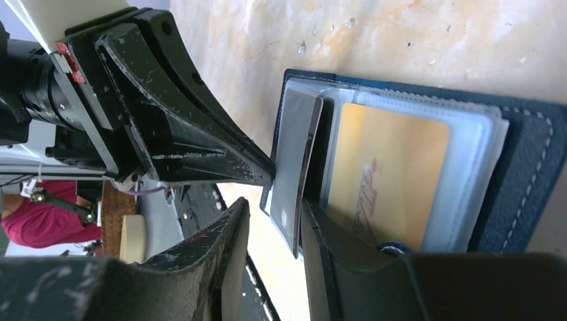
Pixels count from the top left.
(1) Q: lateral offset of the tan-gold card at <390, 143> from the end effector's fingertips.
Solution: Estimate: 4.5 centimetres to the right.
